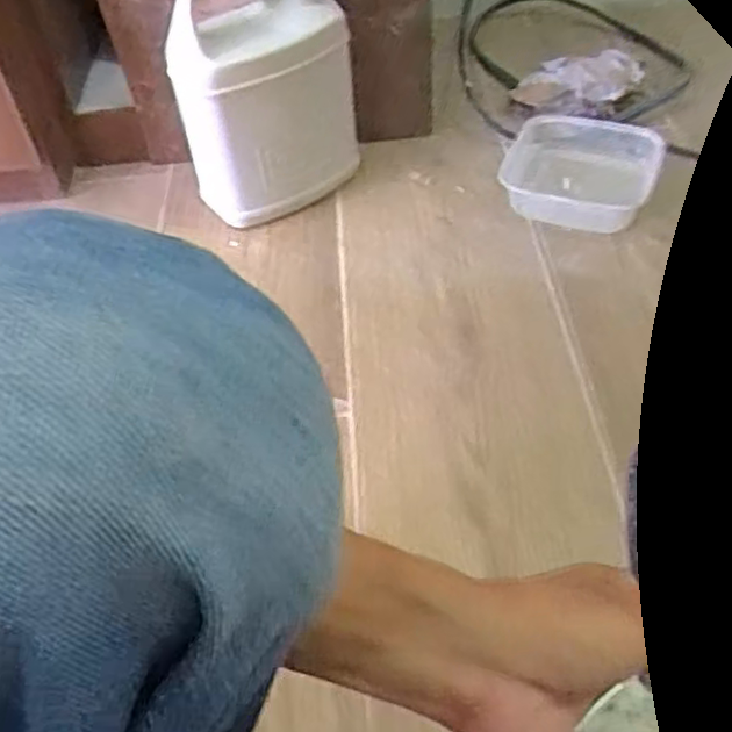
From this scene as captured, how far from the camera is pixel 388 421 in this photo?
68.6 cm

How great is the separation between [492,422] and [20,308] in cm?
58.5

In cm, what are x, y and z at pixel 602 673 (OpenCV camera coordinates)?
(8.7, 11.3, 28.7)

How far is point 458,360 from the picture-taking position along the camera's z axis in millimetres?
742

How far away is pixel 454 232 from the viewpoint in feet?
2.910

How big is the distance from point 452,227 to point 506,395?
269mm

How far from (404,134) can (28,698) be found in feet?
3.185

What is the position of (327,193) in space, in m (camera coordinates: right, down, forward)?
(-0.045, -0.200, 0.909)

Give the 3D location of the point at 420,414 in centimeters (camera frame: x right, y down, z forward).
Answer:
(4.8, 4.3, 69.1)

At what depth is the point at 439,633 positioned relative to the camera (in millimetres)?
275

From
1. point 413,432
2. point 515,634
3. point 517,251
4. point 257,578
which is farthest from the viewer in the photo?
point 517,251

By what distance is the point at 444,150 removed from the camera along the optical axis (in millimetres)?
985

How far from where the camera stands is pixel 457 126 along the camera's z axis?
1.047 metres

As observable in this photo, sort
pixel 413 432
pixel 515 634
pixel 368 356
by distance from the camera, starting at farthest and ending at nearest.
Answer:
pixel 368 356 → pixel 413 432 → pixel 515 634

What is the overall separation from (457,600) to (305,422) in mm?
146

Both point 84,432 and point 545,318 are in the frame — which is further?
point 545,318

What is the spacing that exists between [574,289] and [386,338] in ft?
0.655

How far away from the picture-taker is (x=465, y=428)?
67.9cm

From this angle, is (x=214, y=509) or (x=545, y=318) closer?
(x=214, y=509)

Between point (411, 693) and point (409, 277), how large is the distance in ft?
1.888

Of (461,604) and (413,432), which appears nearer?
(461,604)

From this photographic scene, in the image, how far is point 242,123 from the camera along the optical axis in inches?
31.73

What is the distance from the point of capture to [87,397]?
4.82 inches
